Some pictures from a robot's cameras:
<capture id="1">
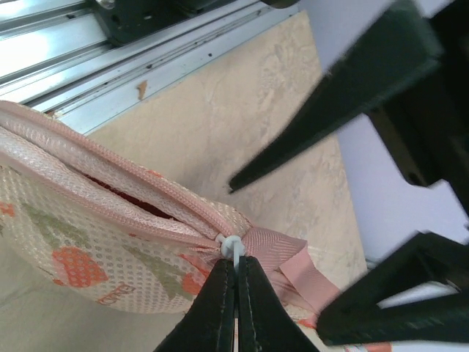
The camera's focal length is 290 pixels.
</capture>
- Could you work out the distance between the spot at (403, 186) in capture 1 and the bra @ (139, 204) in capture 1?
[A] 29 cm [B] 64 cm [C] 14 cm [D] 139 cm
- B
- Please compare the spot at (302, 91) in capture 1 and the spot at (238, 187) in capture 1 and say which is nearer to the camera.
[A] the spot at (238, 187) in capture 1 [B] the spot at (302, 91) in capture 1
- A
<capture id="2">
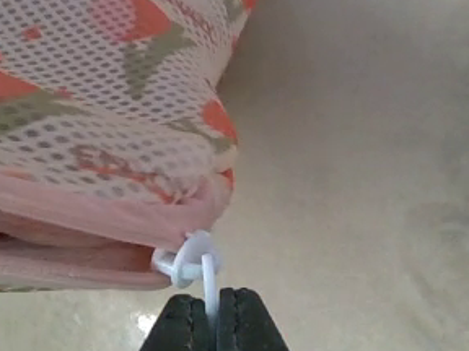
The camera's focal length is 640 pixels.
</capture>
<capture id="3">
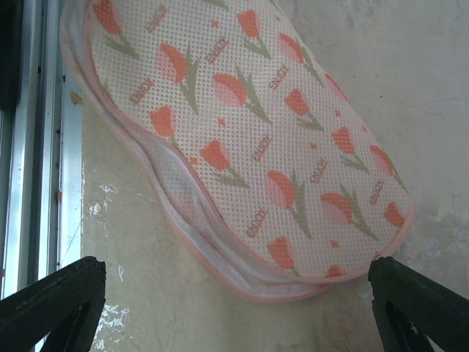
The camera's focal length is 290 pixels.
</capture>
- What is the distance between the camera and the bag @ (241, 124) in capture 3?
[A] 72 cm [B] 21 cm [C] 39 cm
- B
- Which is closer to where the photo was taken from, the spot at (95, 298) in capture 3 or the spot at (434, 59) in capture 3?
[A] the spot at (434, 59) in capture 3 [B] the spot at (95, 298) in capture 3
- B
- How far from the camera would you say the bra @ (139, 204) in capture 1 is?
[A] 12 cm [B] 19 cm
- A
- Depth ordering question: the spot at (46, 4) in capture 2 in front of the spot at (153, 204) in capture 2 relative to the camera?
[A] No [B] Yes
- A
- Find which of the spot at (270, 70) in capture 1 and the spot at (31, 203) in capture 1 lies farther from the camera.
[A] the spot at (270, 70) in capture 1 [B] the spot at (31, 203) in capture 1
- A
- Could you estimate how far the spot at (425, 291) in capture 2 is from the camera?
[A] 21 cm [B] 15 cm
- A
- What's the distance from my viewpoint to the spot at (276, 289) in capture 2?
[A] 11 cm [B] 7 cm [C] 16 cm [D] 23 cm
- D
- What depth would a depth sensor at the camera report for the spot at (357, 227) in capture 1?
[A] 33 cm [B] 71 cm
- B
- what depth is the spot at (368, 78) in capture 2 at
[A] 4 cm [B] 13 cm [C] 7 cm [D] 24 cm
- D
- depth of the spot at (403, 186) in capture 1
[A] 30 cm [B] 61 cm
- B
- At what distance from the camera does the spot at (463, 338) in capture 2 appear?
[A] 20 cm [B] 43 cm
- A
